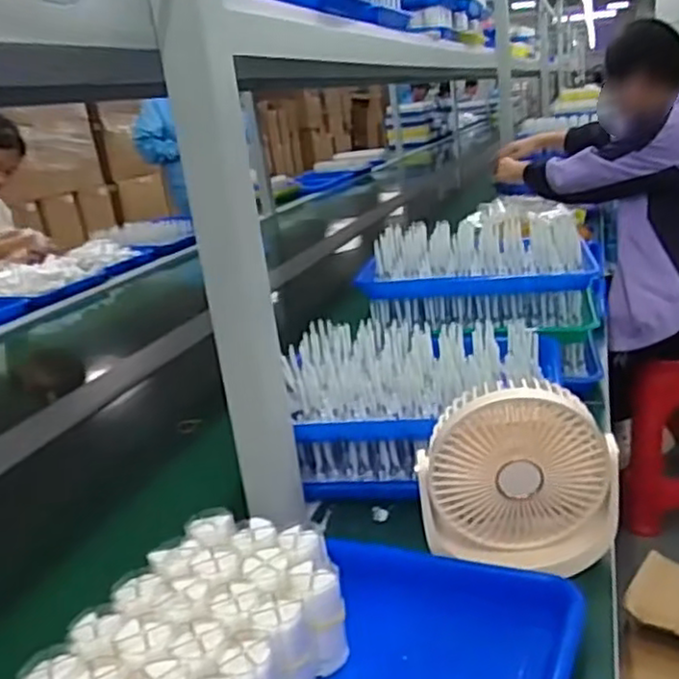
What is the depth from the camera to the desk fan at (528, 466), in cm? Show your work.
Opposite edges: (414, 466), (619, 465)
Physical size across the line of sight ≈ 17.3 cm
Size in the image = √((619 − 414)² + (466 − 465)²) = 205 px
Focal length ≈ 710 px
Depth = focal length × physical size ÷ size in the image = 710 × 17.3 ÷ 205 = 59.9 cm
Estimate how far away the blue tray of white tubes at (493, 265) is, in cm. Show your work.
Opposite edges: (359, 273), (601, 271)
Physical size across the line of sight ≈ 34.8 cm
Size in the image = √((601 − 359)² + (273 − 271)²) = 242 px
Depth = focal length × physical size ÷ size in the image = 710 × 34.8 ÷ 242 = 102.1 cm
